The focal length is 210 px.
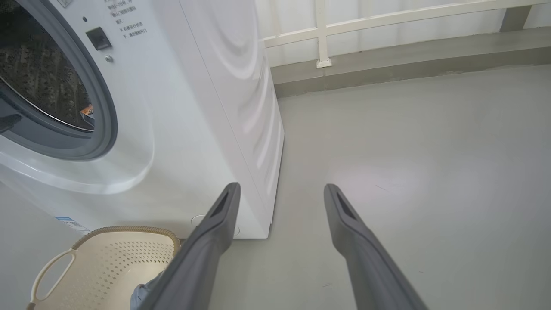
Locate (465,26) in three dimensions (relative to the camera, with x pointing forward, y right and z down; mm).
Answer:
(910, 873, -583)

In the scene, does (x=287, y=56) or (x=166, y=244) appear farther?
(x=287, y=56)

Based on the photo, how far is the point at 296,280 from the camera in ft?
1.314

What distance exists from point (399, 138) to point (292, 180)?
35.0cm

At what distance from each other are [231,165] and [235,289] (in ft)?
0.890

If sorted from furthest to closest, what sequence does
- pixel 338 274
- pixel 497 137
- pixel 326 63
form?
1. pixel 326 63
2. pixel 497 137
3. pixel 338 274

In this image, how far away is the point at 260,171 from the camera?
453mm

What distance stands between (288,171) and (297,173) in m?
0.030

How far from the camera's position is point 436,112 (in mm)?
677

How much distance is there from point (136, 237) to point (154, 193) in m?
0.141

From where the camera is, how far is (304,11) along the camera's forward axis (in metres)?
0.874

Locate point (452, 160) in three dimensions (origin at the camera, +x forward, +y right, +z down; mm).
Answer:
(521, 452, 19)

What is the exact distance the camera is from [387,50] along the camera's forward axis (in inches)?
38.79

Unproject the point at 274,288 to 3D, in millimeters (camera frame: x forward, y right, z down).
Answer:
(398, -1, 260)

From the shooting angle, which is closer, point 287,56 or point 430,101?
point 430,101

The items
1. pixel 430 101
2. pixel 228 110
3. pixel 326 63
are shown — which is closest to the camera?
pixel 228 110

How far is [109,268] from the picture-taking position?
0.478 m

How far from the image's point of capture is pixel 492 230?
377mm

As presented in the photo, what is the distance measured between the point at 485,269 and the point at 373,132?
0.432m

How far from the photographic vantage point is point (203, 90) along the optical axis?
26.3 cm

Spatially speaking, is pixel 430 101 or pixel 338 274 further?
pixel 430 101

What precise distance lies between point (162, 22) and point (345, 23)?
2.937 feet

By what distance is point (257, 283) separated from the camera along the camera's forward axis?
0.412 metres
